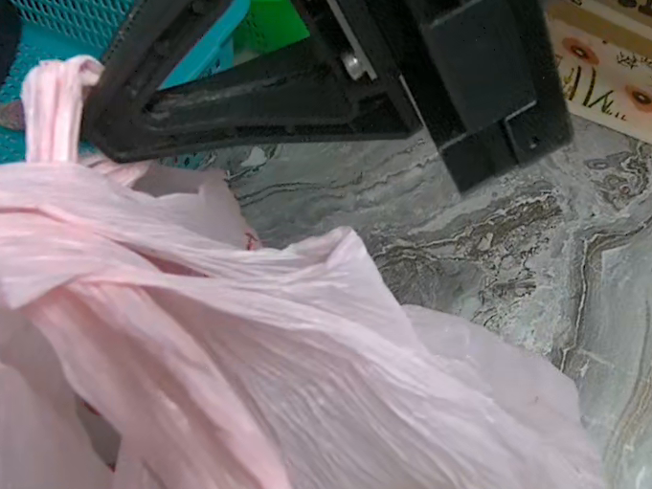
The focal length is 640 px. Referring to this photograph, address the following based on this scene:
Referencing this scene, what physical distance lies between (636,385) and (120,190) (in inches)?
13.58

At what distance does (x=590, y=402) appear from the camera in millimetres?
380

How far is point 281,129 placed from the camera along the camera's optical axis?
0.171 m

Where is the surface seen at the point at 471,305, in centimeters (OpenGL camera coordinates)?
(10.3, -4.0, -43.6)

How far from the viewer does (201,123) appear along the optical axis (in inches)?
6.60

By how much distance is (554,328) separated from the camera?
41.3cm

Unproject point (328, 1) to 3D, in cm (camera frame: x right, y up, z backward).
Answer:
(0.2, 5.0, -14.8)

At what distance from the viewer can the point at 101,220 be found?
138 mm

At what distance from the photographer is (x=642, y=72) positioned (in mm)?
442

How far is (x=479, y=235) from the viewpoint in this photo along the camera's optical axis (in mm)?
465

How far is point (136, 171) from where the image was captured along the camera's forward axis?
17.6cm

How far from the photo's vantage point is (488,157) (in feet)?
0.458

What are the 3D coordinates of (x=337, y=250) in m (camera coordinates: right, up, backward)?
(0.003, -0.001, -0.140)

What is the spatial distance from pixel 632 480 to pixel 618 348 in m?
0.082
